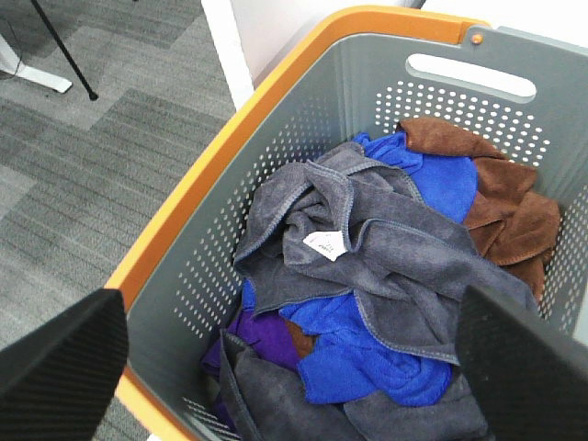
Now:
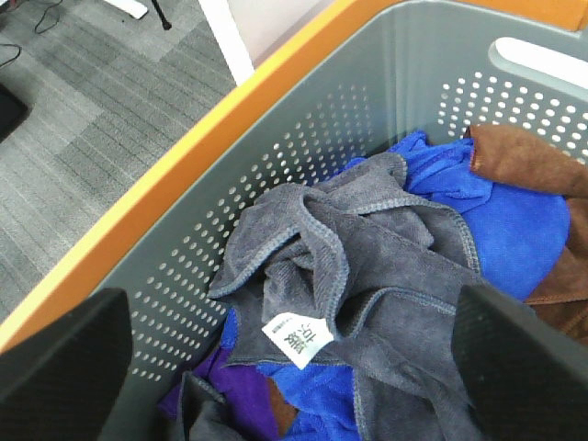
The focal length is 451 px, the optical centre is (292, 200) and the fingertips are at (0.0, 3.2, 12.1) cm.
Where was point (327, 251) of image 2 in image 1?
[337, 184]
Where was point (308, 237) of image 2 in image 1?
[321, 180]
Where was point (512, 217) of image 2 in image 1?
[439, 175]
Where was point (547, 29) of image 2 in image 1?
[439, 45]
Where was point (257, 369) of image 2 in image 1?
[280, 313]
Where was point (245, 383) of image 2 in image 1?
[269, 332]
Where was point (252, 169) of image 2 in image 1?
[253, 166]
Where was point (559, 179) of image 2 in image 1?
[464, 145]
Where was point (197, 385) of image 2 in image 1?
[231, 340]
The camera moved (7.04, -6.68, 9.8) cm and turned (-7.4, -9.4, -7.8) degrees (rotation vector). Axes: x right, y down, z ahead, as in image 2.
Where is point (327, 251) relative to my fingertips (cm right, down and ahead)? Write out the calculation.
Match in image 1: (337, 184)
Lens distortion: small
Without the rotation = (337, 184) rotated by (7.4, 9.4, 7.8) degrees = (421, 135)
Parallax in y = 135 - 251 = -116 px
Pixels from centre = 135 - 200 = -65 px
Depth = (focal length * move down - pixels from centre * move ahead) / parallax = (451 * (-6.68) - (-65) * 9.8) / (-116) = (-3012.68 - (-637)) / (-116) = -2375.68 / (-116) = 20.5 cm
Right of the camera = (x - centre x) * depth / focal length = (327 - 292) * 20.5 / 451 = 1.6 cm
Down from the camera = (y - centre y) * depth / focal length = (251 - 200) * 20.5 / 451 = 2.3 cm
Offset = (right, down, depth) - fingertips = (1.6, 2.3, 20.5) - (0.0, 3.2, 12.1) = (1.6, -0.9, 8.4) cm
Would the fingertips close on that exact spot? no
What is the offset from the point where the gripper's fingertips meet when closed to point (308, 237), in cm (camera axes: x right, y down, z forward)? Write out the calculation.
Match in image 1: (321, 180)
Lens distortion: small
Without the rotation = (321, 180) rotated by (7.4, 9.4, 7.8) degrees = (404, 129)
Parallax in y = 129 - 237 = -108 px
Pixels from centre = 129 - 200 = -71 px
Depth = (focal length * move down - pixels from centre * move ahead) / parallax = (451 * (-6.68) - (-71) * 9.8) / (-108) = (-3012.68 - (-695.8)) / (-108) = -2316.88 / (-108) = 21.5 cm
Right of the camera = (x - centre x) * depth / focal length = (308 - 292) * 21.5 / 451 = 0.8 cm
Down from the camera = (y - centre y) * depth / focal length = (237 - 200) * 21.5 / 451 = 1.8 cm
Offset = (right, down, depth) - fingertips = (0.8, 1.8, 21.5) - (0.0, 3.2, 12.1) = (0.8, -1.4, 9.4) cm
Would the fingertips close on that exact spot? no
